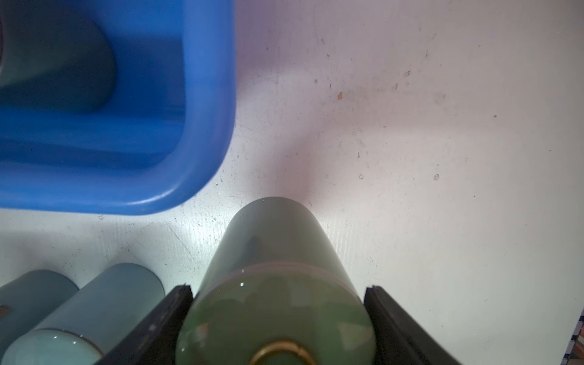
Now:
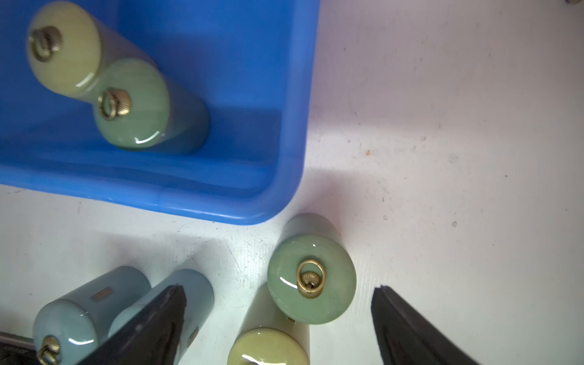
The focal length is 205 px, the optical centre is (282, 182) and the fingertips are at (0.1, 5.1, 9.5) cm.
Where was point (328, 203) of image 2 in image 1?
[293, 166]
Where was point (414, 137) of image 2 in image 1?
[396, 71]
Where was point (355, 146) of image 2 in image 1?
[324, 88]
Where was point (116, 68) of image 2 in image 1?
out of view
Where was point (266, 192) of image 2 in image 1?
[174, 155]
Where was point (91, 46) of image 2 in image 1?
out of view
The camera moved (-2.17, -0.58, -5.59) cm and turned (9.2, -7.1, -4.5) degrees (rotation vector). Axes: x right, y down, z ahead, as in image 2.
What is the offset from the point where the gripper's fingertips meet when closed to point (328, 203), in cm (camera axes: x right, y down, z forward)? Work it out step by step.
Same point in image 1: (293, 166)
Lens distortion: small
With the camera's turn undone = (293, 166) rotated by (-9.2, 7.1, 4.5) degrees = (319, 201)
Parallax in x = 319 - 328 = -9 px, too small to triangulate
Estimated depth ≈ 26.1 cm
Right of the camera = (x - centre x) · depth / focal length = (328 - 282) · 26.1 / 205 = 5.9 cm
Down from the camera = (y - centre y) · depth / focal length = (203 - 182) · 26.1 / 205 = 2.7 cm
Offset = (right, down, depth) - fingertips = (5.9, 2.7, 26.1) - (0.1, 5.1, 9.5) = (5.8, -2.4, 16.6) cm
Between the fingers? no
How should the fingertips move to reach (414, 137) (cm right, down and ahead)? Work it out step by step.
Same point in image 1: (396, 71)
Lens distortion: small, but non-square pixels can throw off triangulation
Estimated depth ≈ 24.3 cm
Right of the camera ≈ 15.6 cm
Down from the camera ≈ -5.0 cm
Offset = (right, down, depth) - fingertips = (15.6, -5.0, 24.3) - (0.1, 5.1, 9.5) = (15.5, -10.1, 14.8) cm
Between the fingers? no
